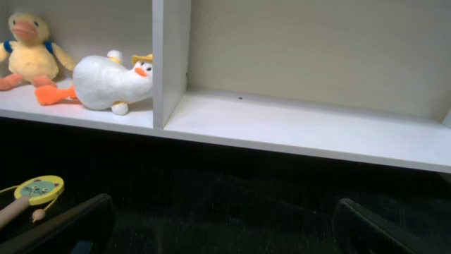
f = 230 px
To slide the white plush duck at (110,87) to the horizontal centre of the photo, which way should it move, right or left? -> Right.
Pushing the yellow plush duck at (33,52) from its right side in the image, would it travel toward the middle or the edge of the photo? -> The edge.
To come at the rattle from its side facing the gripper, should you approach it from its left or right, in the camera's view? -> Right.
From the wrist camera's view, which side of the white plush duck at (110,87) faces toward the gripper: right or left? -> Right.
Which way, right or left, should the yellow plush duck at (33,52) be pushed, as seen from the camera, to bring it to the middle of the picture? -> Right.
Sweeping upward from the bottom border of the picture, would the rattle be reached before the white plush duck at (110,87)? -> Yes.
